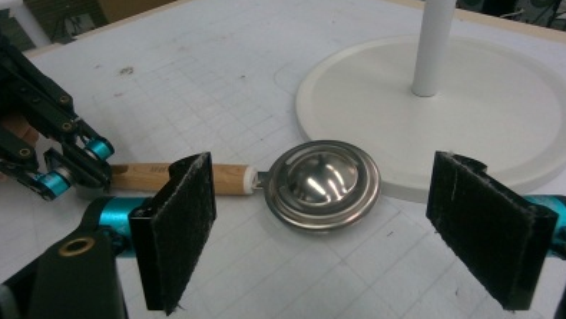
- more distant: the surface at 346,223 or the surface at 264,69: the surface at 264,69
- closer one (the surface at 517,236, the surface at 503,60): the surface at 517,236
- sensor-to-surface at 348,281 distance: 16.1 cm
- distance between the surface at 503,60 and the surface at 348,281: 23.8 cm
- the surface at 500,291–the surface at 528,10 distance: 169.4 cm
- the surface at 500,291 distance to camera: 7.2 cm
- the surface at 528,10 camera distance: 128.3 cm
